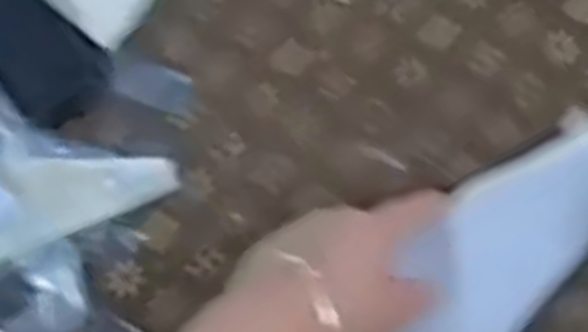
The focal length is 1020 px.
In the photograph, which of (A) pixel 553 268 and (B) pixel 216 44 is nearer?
(A) pixel 553 268

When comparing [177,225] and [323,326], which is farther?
[177,225]

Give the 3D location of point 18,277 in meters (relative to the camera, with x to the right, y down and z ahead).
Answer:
(-0.159, 0.065, 0.594)

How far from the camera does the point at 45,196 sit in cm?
60.3

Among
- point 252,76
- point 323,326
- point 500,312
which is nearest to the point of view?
point 323,326

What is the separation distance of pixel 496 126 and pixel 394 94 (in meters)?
0.064

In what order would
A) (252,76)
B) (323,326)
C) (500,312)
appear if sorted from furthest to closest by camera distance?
(252,76), (500,312), (323,326)

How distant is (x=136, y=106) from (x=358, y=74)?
13.6 cm

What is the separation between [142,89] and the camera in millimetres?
634

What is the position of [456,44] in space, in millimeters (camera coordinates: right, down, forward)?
(101, -75, 631)

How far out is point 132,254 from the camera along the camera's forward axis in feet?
1.966

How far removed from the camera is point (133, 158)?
2.025ft

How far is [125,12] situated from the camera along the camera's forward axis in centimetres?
65.2

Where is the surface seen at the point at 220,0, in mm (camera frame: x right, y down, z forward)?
(-45, -103, 648)

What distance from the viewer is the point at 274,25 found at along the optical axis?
640 mm

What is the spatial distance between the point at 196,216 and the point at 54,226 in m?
0.082

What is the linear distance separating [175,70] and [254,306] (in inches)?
8.90

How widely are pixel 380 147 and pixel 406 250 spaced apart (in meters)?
0.080

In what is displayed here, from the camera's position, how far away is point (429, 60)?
2.060ft

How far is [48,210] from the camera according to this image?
23.64 inches

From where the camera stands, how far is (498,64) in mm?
627

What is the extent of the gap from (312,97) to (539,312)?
187 mm
